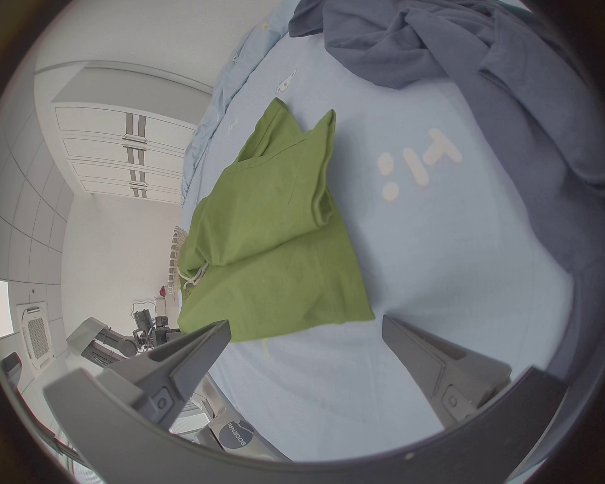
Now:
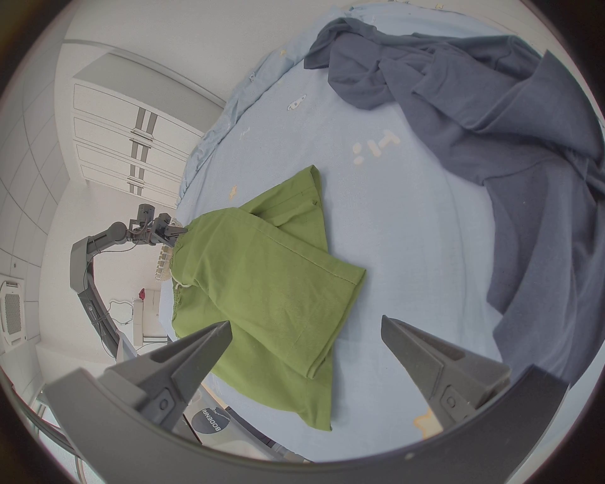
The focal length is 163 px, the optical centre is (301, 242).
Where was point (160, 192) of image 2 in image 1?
[165, 191]
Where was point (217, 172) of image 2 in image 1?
[210, 174]
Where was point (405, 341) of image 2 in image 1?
on the gripper
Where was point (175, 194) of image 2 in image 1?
[179, 191]
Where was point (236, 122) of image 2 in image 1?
[225, 112]
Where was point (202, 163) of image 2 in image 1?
[198, 160]
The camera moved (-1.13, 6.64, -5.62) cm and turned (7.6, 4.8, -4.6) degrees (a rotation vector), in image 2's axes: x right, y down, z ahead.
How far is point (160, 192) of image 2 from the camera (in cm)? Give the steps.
In image 1: (165, 191)
Lens distortion: too large to triangulate
Depth by eye ≈ 170.4 cm
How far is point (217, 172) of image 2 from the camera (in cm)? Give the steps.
In image 1: (210, 174)
Lens distortion: too large to triangulate
Depth by eye ≈ 49.7 cm
